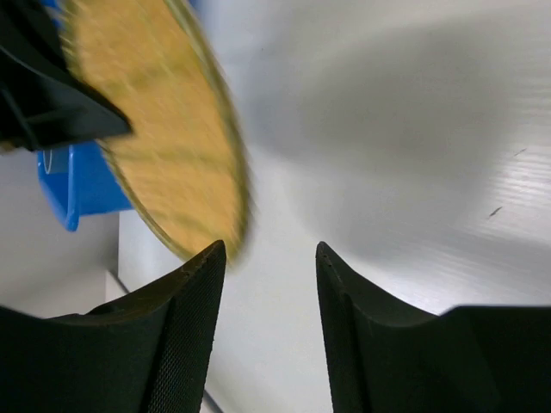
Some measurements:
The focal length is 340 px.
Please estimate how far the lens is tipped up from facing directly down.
About 50°

